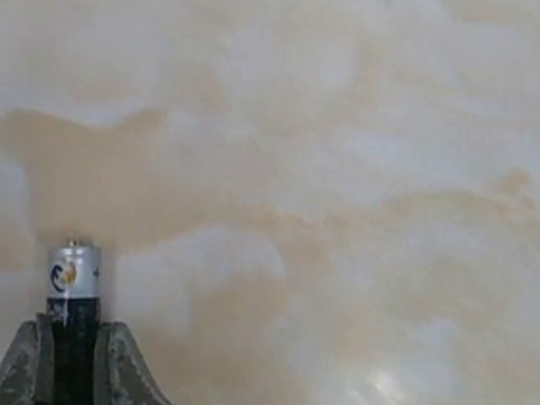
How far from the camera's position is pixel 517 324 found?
0.558 feet

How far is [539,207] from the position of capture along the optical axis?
6.81 inches

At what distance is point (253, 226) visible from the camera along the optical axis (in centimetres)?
15.8

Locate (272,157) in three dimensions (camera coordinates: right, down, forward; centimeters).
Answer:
(0.0, -0.8, 16.0)

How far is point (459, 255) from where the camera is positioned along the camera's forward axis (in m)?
0.168

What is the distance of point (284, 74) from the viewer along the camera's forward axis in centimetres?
16.2

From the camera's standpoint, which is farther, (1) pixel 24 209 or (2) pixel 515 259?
(2) pixel 515 259

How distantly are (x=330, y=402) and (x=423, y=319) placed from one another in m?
0.024

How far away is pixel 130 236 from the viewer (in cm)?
15.2

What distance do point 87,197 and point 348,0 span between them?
0.062 m

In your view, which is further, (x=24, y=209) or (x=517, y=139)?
(x=517, y=139)

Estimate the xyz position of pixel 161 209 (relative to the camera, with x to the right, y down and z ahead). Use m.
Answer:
(-0.020, 0.001, 0.154)

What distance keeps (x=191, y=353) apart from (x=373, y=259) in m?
0.039

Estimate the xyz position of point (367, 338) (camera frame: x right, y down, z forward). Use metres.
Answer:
(0.017, 0.026, 0.162)

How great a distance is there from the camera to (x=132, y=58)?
0.155 meters

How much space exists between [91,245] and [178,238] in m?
0.016

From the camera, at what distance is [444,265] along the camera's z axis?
0.167 m

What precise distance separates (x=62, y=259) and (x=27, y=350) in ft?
0.091

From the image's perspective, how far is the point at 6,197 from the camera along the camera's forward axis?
147 mm
